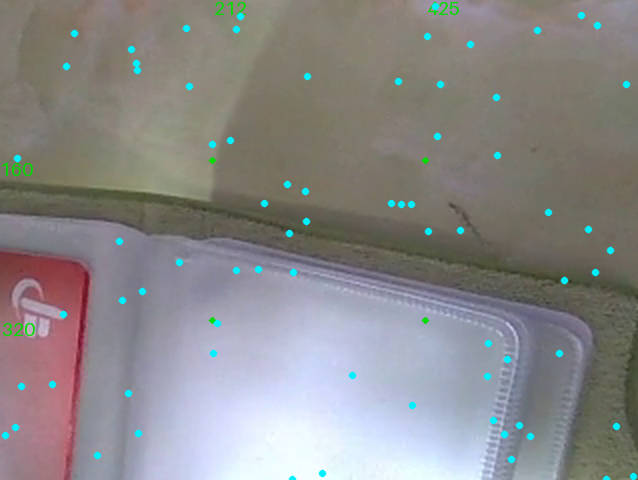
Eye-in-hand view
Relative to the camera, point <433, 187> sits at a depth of 0.126 m.
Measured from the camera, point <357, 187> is 0.131 m away.
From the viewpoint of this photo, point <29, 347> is 0.136 m away.
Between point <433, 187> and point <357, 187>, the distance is 0.013 m.
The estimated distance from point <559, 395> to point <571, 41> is 0.052 m.
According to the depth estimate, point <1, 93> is 0.160 m from the camera.
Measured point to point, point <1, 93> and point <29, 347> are 0.058 m apart.
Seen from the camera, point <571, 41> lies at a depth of 0.115 m.
